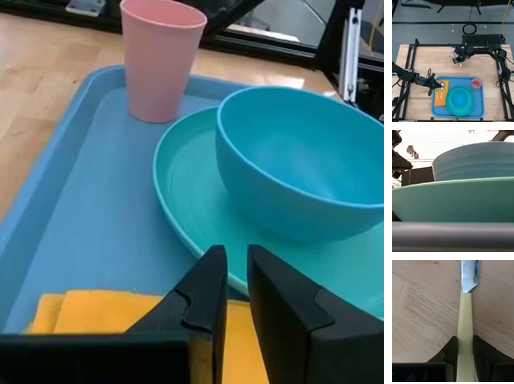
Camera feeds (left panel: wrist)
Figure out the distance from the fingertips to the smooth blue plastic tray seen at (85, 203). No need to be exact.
Estimated at 0.20 metres.
